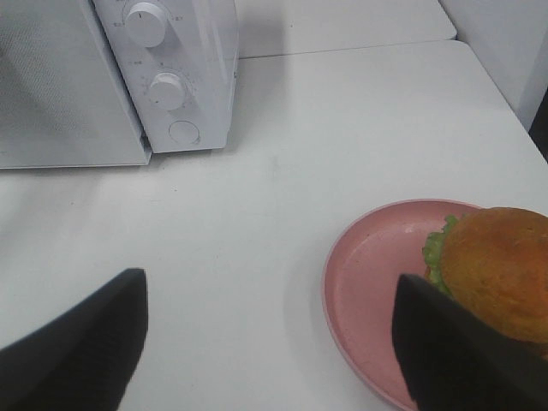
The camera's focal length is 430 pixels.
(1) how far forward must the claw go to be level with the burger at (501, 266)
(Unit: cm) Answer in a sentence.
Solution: The along-axis distance from the fingertips to the burger at (501, 266) works out to 16.1 cm.
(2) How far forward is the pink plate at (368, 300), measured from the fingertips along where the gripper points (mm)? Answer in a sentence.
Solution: Depth-wise, along the approach, the pink plate at (368, 300) lies in front of the fingers by 220 mm.
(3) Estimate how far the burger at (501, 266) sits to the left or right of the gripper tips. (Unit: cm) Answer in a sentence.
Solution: In the left-right direction, the burger at (501, 266) is displaced from the claw by 16.3 cm right.
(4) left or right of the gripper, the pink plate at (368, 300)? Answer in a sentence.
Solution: The side of the gripper that the pink plate at (368, 300) is on is the right.
